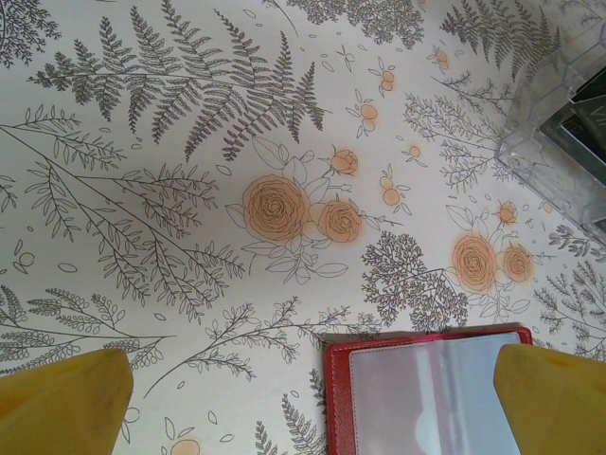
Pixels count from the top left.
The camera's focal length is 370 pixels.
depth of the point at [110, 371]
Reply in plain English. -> 85 millimetres from the camera.
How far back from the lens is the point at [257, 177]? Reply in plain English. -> Roughly 213 millimetres from the viewpoint.
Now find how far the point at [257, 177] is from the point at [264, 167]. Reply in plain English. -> Around 8 millimetres, point to point.
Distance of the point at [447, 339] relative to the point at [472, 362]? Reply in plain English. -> ~19 millimetres
